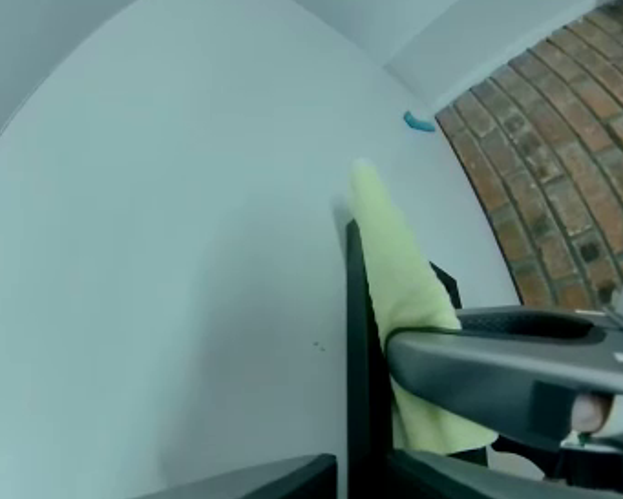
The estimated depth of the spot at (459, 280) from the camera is 24.7 centimetres.
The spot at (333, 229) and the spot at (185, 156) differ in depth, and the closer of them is the spot at (185, 156).
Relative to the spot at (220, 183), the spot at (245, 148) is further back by 2.4 centimetres.
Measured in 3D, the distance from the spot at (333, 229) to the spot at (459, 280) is 16.1 centimetres.
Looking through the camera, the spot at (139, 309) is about 8.4 centimetres away.
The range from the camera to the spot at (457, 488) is 4.7 centimetres.
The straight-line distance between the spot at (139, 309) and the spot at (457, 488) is 10.9 centimetres.
